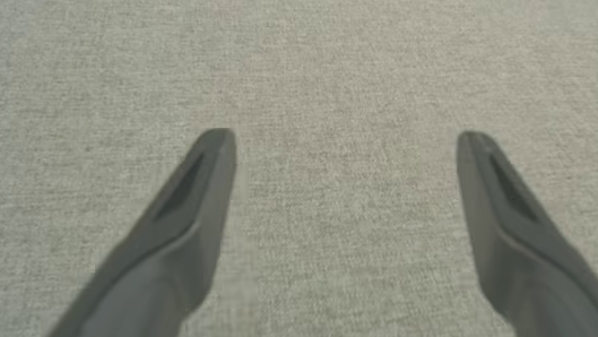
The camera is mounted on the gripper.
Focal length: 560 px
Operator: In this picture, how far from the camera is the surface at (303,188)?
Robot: 0.181 meters.
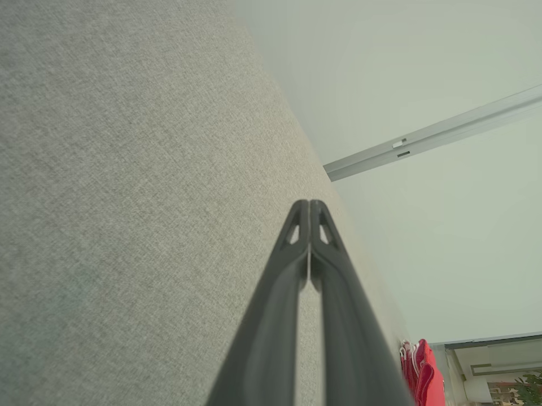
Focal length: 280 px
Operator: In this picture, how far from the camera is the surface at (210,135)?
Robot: 0.238 meters.
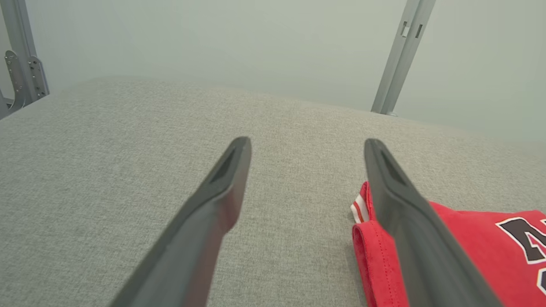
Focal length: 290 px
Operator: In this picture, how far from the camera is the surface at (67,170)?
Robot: 0.283 meters.
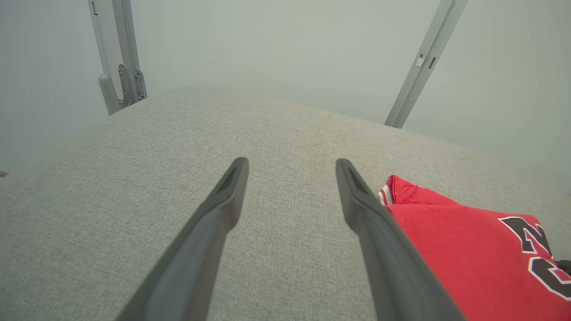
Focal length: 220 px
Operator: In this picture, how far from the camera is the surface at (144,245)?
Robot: 0.188 meters.
